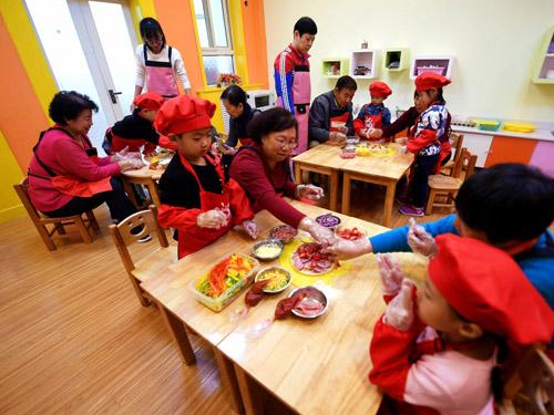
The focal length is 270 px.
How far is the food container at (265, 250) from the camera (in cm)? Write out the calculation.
Endpoints: (252, 249), (283, 249)
Physical span ≈ 16.3 cm
Apparent span = 283 − 252 = 31 px
Depth = focal length × physical span / apparent span = 270 × 16.3 / 31 = 142.0 cm
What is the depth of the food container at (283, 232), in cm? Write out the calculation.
Endpoints: (272, 228), (294, 238)
Physical span ≈ 14.1 cm
Apparent span = √((294 − 272)² + (238 − 228)²) = 24 px
Depth = focal length × physical span / apparent span = 270 × 14.1 / 24 = 158.6 cm
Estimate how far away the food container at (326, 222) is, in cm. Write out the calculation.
Endpoints: (319, 215), (339, 226)
Physical span ≈ 13.6 cm
Apparent span = √((339 − 319)² + (226 − 215)²) = 23 px
Depth = focal length × physical span / apparent span = 270 × 13.6 / 23 = 159.7 cm
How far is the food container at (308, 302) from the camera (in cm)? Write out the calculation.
Endpoints: (287, 297), (327, 297)
Physical span ≈ 16.4 cm
Apparent span = 327 − 287 = 40 px
Depth = focal length × physical span / apparent span = 270 × 16.4 / 40 = 110.7 cm
